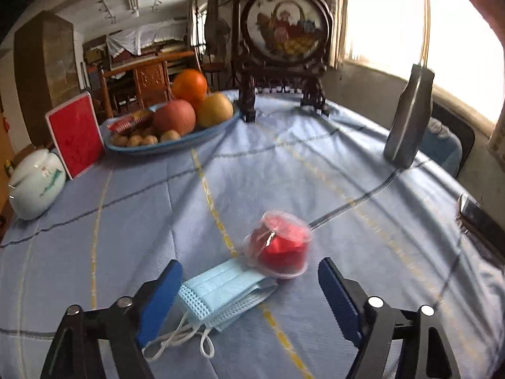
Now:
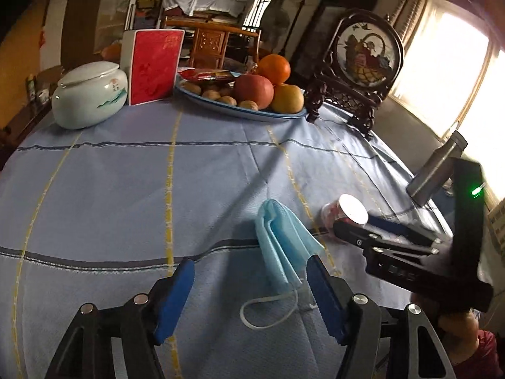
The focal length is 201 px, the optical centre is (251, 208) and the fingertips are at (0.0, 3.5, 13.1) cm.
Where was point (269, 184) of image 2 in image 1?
[176, 227]
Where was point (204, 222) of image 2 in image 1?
[119, 284]
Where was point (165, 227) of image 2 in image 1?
[91, 295]
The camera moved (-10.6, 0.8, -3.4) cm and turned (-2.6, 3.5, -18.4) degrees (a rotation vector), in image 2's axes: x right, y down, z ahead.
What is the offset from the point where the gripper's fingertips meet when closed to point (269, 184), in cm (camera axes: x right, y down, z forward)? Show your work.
Same point in image 1: (176, 227)
Lens distortion: small
With the camera's turn undone = (176, 227) rotated by (2.6, -3.5, 18.4) degrees = (161, 191)
Shift in x = 161 - 269 = -108 px
Pixels from centre = 161 - 251 = -90 px
Depth = (focal length × move right - pixels from centre × move ahead) / shift = (201 × (-10.6) - (-90) × (-3.4)) / (-108) = (-2130.6 - 306) / (-108) = -2436.6 / (-108) = 22.6 cm
Right of the camera = (x - centre x) × depth / focal length = (269 - 251) × 22.6 / 201 = 2.0 cm
Down from the camera = (y - centre y) × depth / focal length = (184 - 208) × 22.6 / 201 = -2.7 cm
From the fingertips = (right, down, depth) - fingertips = (2.0, -2.7, 22.6) - (0.0, 3.5, 13.1) = (2.0, -6.2, 9.5) cm
If I closed now, would that point be between the fingertips? no
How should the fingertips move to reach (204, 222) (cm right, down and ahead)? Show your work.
Same point in image 1: (119, 284)
Lens distortion: too large to triangulate
Depth by eye ≈ 17.5 cm
Right of the camera = (x - centre x) × depth / focal length = (204 - 251) × 17.5 / 201 = -4.1 cm
Down from the camera = (y - centre y) × depth / focal length = (222 - 208) × 17.5 / 201 = 1.2 cm
From the fingertips = (right, down, depth) - fingertips = (-4.1, 1.2, 17.5) - (0.0, 3.5, 13.1) = (-4.1, -2.3, 4.4) cm
If I closed now, would that point be between the fingertips? no
